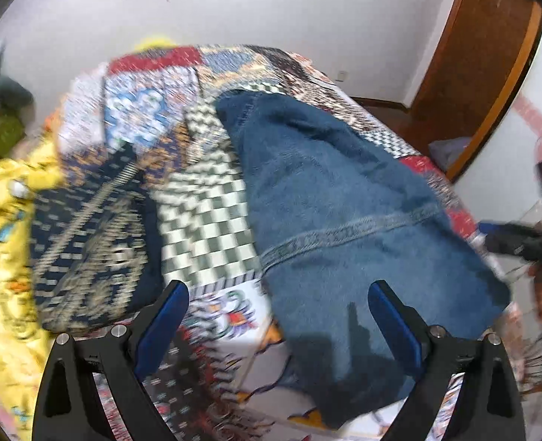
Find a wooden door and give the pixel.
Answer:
(476, 72)

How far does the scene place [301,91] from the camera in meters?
0.474

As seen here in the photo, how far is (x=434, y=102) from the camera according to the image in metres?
1.402

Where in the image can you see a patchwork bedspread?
(207, 218)

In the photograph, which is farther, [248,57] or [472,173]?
[472,173]

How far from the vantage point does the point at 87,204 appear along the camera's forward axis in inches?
9.89

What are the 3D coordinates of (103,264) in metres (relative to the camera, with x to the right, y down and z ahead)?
(-0.184, 0.047, 0.200)

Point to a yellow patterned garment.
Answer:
(5,218)

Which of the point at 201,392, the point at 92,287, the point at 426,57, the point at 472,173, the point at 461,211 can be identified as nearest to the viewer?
the point at 201,392

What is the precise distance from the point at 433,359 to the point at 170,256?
0.237 m

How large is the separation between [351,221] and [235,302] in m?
0.122

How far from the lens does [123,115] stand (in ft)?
1.113

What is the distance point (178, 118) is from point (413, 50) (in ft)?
6.709

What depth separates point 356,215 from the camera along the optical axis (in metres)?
0.179

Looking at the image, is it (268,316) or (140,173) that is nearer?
(268,316)

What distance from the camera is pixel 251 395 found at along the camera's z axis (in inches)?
5.76

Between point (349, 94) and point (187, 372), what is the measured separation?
6.470 ft

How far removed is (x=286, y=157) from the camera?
0.198 metres

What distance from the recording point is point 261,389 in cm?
14.9

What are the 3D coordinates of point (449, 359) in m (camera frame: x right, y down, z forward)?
(0.055, 0.044, 0.045)
